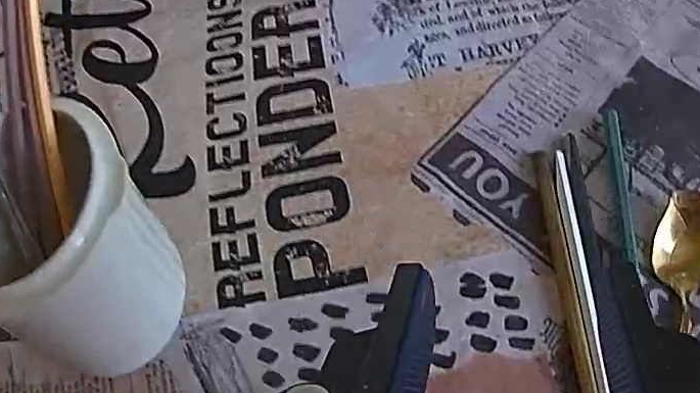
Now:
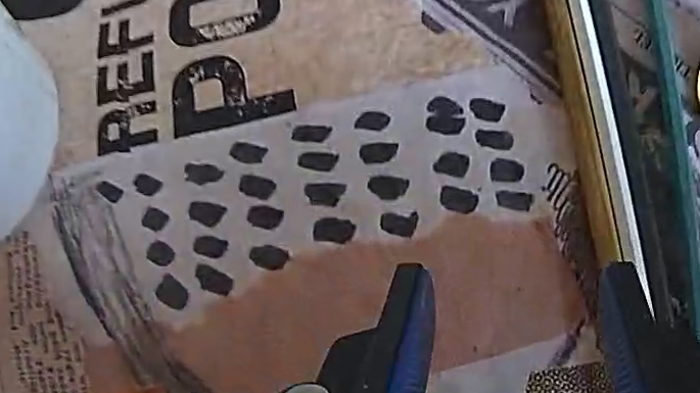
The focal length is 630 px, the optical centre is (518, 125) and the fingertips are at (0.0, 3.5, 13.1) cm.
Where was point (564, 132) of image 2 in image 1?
[555, 294]
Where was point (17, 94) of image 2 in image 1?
[162, 265]
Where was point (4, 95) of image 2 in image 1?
[148, 263]
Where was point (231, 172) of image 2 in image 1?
[323, 324]
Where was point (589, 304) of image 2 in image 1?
out of view
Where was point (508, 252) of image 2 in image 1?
[517, 377]
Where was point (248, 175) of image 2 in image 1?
[336, 326]
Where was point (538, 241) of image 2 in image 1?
[537, 370]
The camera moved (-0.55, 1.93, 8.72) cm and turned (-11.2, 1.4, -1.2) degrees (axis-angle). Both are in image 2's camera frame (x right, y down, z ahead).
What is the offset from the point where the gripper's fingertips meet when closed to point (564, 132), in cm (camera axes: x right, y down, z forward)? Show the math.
Match in image 1: (555, 294)
Lens distortion: too large to triangulate
Depth by eye: about 19.5 cm
Right of the camera = (x - centre x) * depth / focal length = (564 - 518) * 19.5 / 630 = 1.4 cm
Down from the camera = (y - centre y) * depth / focal length = (132 - 125) * 19.5 / 630 = 0.2 cm
From the fingertips = (right, down, depth) - fingertips = (1.4, 0.2, 19.5) - (0.0, 3.5, 13.1) = (1.4, -3.3, 6.4) cm
Between the fingers? no
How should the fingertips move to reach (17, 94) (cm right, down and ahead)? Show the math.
Match in image 1: (162, 265)
Lens distortion: too large to triangulate
Depth by eye: about 14.3 cm
Right of the camera: about -14.9 cm
Down from the camera: about -0.9 cm
From the fingertips = (right, down, depth) - fingertips = (-14.9, -0.9, 14.3) - (0.0, 3.5, 13.1) = (-14.9, -4.4, 1.2) cm
Between the fingers? no
